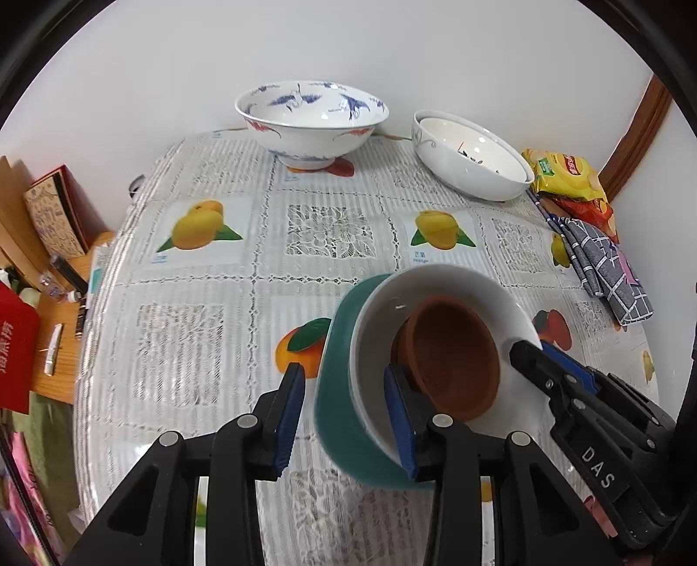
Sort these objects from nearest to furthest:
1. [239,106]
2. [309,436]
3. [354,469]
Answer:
[354,469] → [309,436] → [239,106]

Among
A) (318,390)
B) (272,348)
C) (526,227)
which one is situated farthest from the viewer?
(526,227)

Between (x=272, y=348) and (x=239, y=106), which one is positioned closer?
(x=272, y=348)

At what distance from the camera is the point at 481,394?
0.134m

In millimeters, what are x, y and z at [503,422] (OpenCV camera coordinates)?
(93, 70, 126)

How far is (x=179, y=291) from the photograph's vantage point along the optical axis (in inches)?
7.67

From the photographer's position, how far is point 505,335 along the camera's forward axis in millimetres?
148

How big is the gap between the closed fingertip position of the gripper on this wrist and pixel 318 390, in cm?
2.2

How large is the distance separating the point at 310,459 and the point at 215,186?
0.288m

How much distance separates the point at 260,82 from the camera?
0.910 feet

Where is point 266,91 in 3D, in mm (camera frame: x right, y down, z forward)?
(-103, -282, 263)

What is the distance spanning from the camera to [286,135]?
0.217 m

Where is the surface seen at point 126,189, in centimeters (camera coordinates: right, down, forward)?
(-42.4, -22.1, 35.6)

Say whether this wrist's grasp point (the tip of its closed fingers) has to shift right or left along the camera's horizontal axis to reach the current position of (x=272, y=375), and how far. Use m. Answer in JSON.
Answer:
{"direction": "left", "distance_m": 0.050}

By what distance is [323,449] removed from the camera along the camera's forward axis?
0.416 feet

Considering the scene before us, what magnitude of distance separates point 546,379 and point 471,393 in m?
0.045

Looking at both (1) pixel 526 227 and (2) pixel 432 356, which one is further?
(1) pixel 526 227

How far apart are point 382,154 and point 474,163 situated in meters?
0.144

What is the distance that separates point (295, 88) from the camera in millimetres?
282

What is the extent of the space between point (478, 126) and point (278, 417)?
501 mm

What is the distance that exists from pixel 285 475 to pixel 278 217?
22.2cm

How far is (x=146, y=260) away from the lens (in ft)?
0.666

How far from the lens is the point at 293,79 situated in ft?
0.932

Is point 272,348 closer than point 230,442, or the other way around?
point 230,442

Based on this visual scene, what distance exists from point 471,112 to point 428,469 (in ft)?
1.686

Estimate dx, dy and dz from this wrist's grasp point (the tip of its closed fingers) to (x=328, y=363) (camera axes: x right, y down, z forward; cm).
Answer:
(-0.9, -0.1, 1.8)

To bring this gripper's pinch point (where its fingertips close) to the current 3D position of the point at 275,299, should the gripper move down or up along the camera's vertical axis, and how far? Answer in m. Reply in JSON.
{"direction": "up", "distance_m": 0.037}
